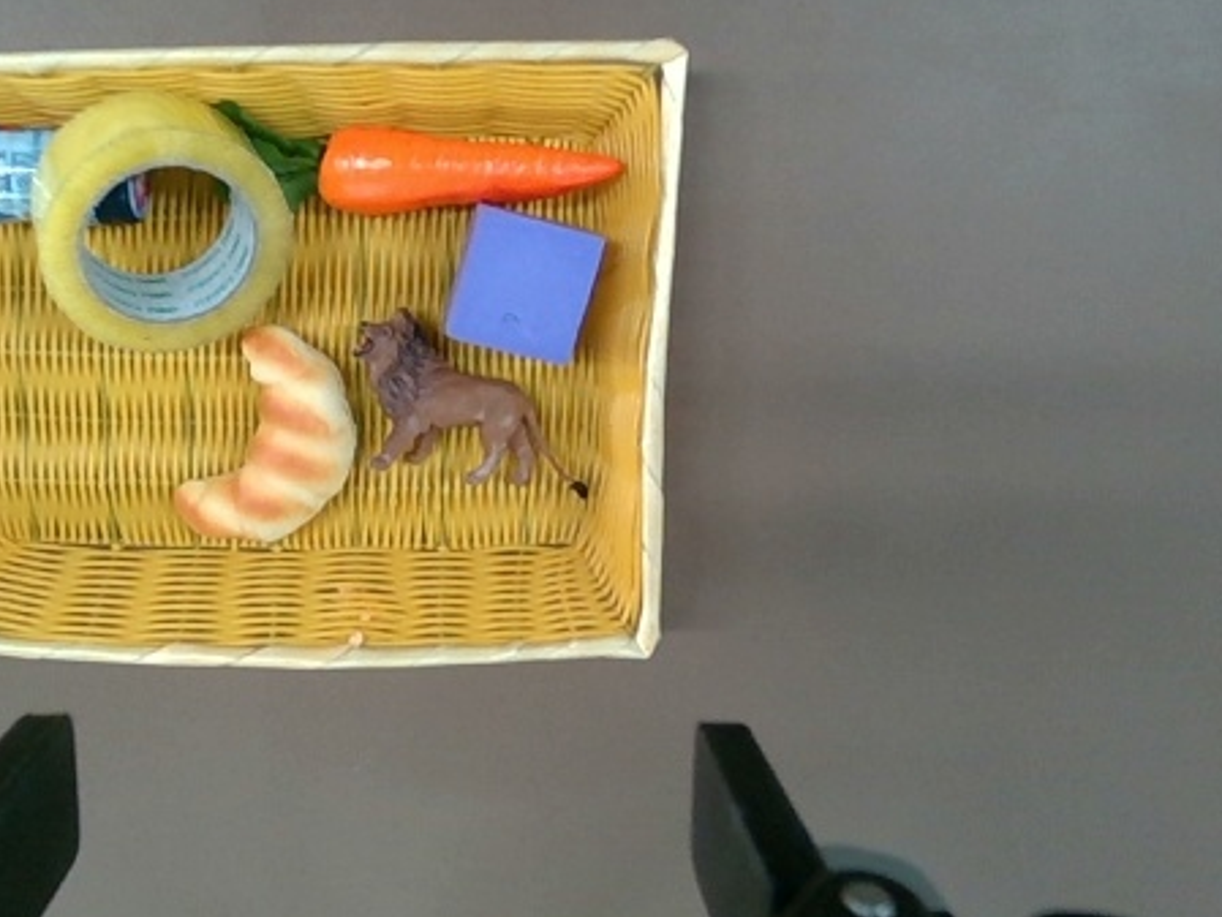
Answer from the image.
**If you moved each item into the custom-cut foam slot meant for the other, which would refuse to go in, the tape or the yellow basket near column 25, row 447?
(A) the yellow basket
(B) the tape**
(A) the yellow basket

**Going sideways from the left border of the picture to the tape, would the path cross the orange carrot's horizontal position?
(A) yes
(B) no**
(B) no

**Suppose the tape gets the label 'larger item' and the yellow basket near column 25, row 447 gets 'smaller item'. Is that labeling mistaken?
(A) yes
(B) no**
(A) yes

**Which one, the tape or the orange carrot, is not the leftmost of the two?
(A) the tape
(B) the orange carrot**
(B) the orange carrot

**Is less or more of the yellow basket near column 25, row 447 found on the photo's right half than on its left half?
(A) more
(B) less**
(B) less

